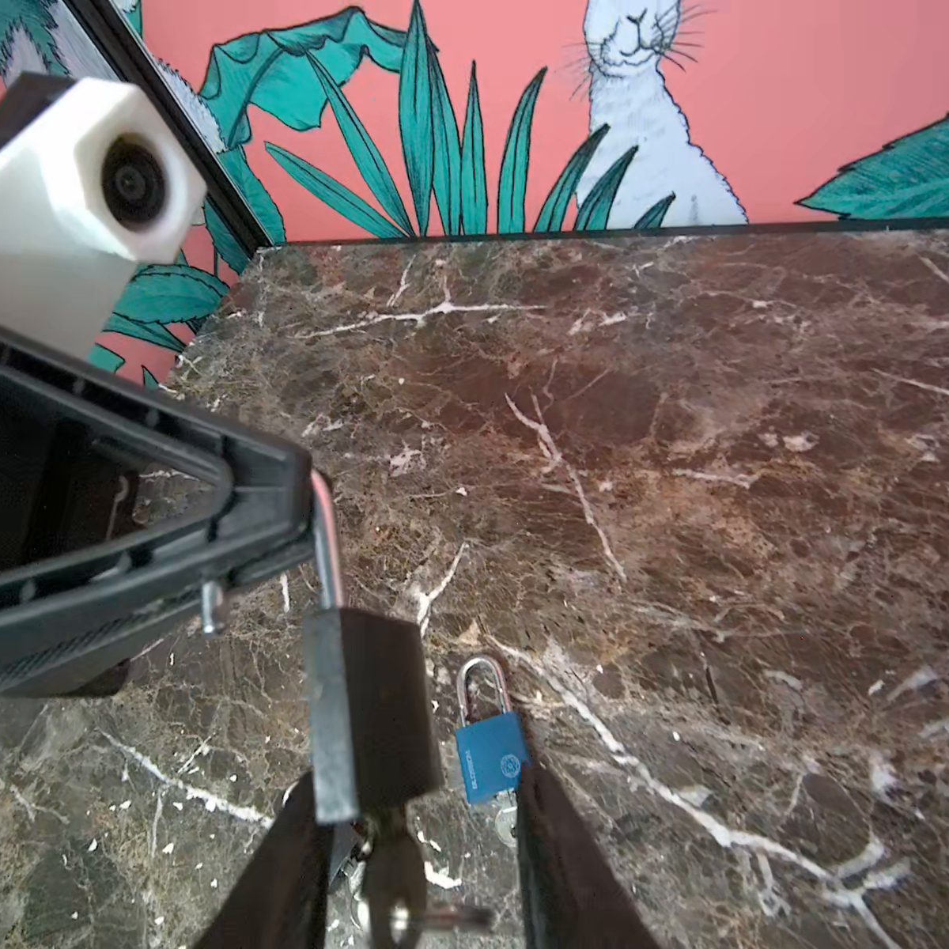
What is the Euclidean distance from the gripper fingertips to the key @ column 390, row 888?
~1.3cm

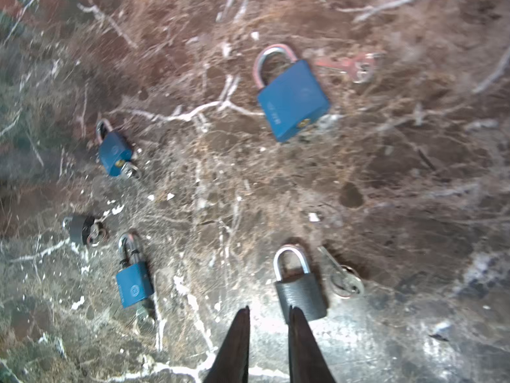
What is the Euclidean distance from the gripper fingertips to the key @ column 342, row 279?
~8.1cm

